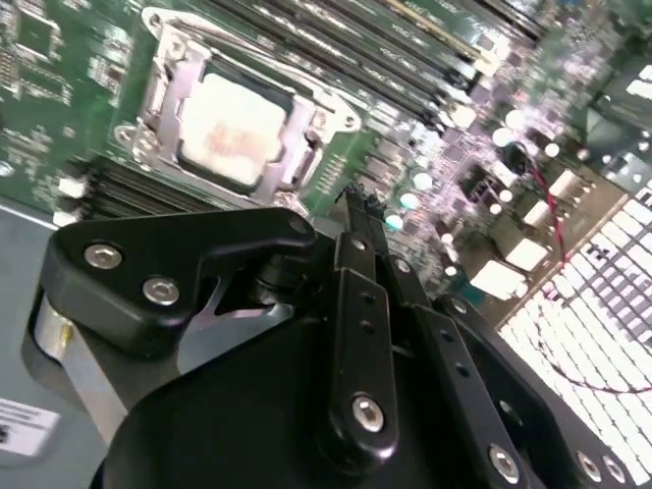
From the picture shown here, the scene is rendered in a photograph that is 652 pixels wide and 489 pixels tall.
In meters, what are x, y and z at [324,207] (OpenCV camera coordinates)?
(0.000, -0.019, 0.215)

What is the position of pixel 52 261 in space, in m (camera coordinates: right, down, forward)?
(-0.046, 0.003, 0.068)

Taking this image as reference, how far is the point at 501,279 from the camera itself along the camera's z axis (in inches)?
7.98

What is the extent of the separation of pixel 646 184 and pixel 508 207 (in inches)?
2.31

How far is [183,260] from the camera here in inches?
3.16

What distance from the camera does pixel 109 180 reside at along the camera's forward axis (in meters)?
0.205

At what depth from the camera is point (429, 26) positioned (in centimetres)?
16.8

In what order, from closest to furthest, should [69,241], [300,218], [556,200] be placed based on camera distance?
[69,241] → [300,218] → [556,200]

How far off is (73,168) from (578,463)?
0.212 meters

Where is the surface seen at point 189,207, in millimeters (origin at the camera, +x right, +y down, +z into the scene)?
(-71, -19, 215)

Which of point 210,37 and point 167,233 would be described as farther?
point 210,37

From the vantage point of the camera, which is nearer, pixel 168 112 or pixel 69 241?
pixel 69 241

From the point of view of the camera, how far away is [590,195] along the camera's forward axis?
0.189 meters

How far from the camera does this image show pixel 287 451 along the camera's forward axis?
5.9cm

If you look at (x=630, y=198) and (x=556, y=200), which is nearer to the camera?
(x=630, y=198)

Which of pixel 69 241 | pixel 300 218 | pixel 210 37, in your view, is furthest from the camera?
pixel 210 37

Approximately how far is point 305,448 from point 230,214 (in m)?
0.060

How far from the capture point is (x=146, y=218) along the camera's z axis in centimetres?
8.6

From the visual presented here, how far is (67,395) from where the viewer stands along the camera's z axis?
7.9 cm

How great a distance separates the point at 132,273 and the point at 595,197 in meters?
0.198

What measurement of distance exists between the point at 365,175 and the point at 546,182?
0.089 metres

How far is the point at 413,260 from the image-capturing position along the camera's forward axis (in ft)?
0.763

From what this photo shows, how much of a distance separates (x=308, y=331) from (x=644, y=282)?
21.7 cm
